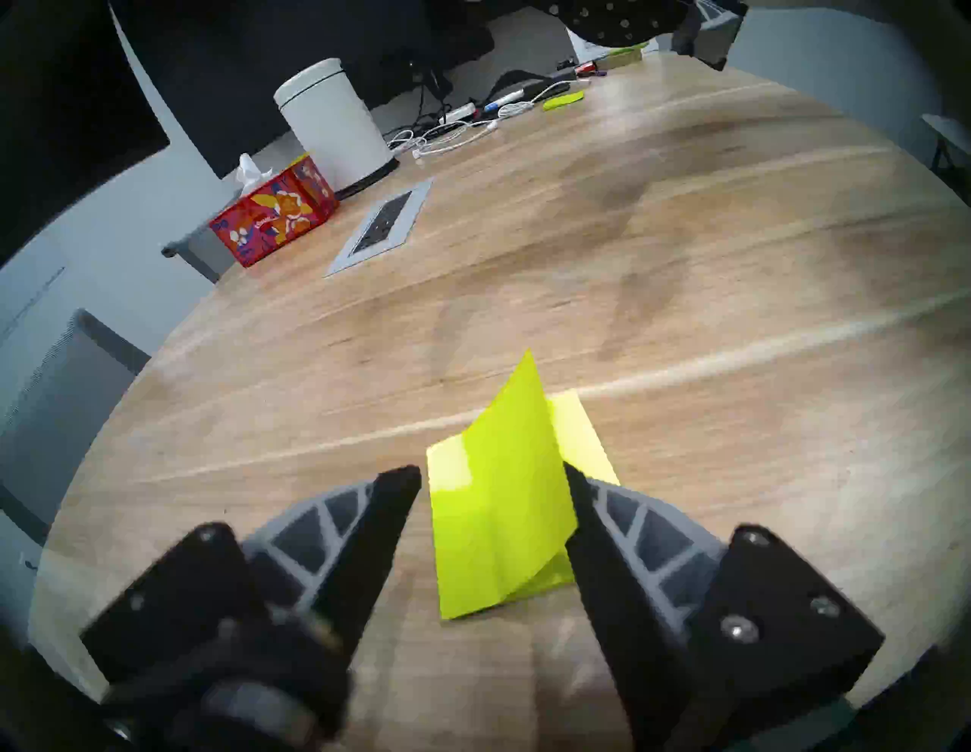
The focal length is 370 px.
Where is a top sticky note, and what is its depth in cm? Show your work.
Position in the image: (505, 489)
Endpoints: (437, 578), (590, 424)
Apparent span = sqrt((590 - 437)^2 + (578 - 424)^2) = 217 px
Physical span: about 8.6 cm
Depth = focal length * physical span / apparent span = 370 * 8.6 / 217 = 14.7 cm
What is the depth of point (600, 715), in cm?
9.0
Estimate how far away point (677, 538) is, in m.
0.07
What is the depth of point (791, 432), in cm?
12.1
